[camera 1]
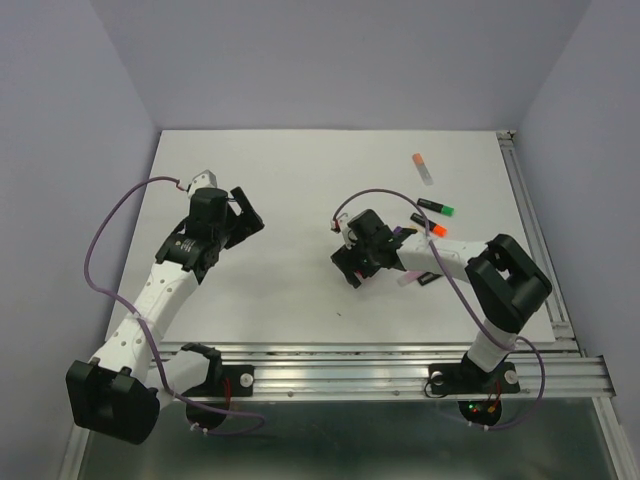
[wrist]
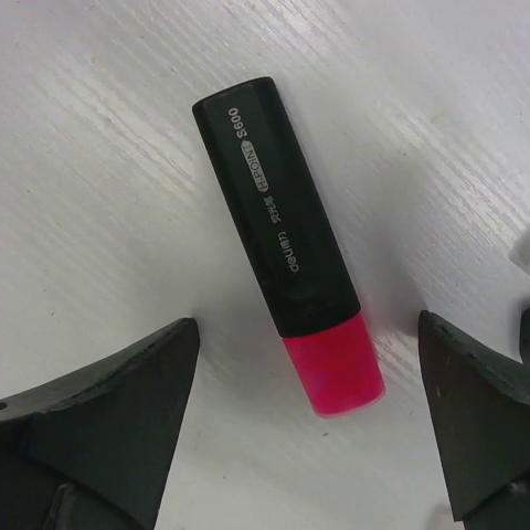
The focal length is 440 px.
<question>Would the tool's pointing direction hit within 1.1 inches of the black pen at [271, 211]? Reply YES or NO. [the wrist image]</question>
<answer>NO</answer>
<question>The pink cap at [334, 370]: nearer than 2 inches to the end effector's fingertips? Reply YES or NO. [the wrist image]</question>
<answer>YES</answer>
